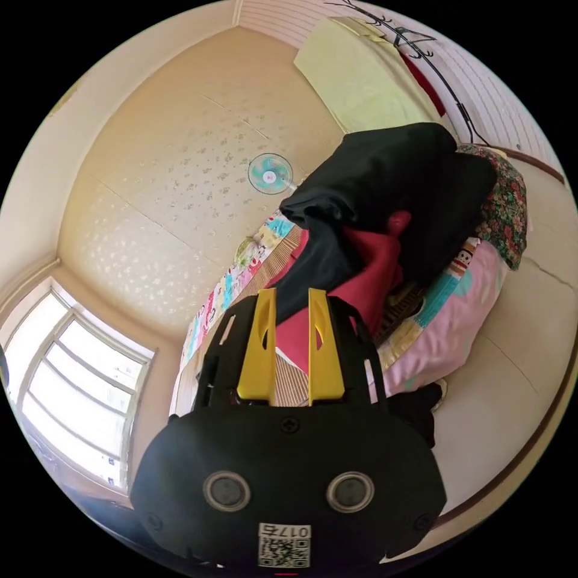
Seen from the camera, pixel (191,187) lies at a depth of 1.25 m.
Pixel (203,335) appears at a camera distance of 1.23 m.
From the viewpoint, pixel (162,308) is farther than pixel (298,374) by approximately 1.36 m.
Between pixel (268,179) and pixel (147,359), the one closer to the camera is pixel (268,179).
